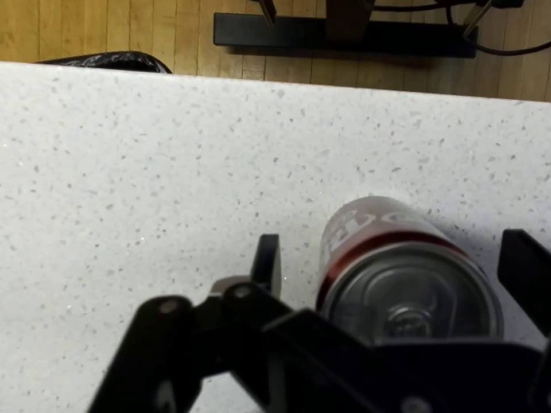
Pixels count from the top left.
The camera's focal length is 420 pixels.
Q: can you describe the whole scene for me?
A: a black gripper reaches over a white speckled countertop, with a silver-topped drink can between its fingers. past the counter's edge there's a wooden floor with a black stand or base and some cables on it. a bit of shiny black plastic, maybe a bag, also pokes out by the edge on the left.
Q: What is the depth value of the red can seen at (383,226) in inches? Roughly is fine.
A: 6 inches.
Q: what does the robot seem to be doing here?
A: it looks like the gripper is lining up to grab a drink can, or let go of one.
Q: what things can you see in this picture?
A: there's a drink can, a white speckled countertop, a black gripper, a wood floor, a black base with cables, and a bit of shiny black plastic.
Q: Tell me how far it is between the red can seen at (383,226) and the spot at (192,218). [inches] Roughly is fine.
A: 5 inches.
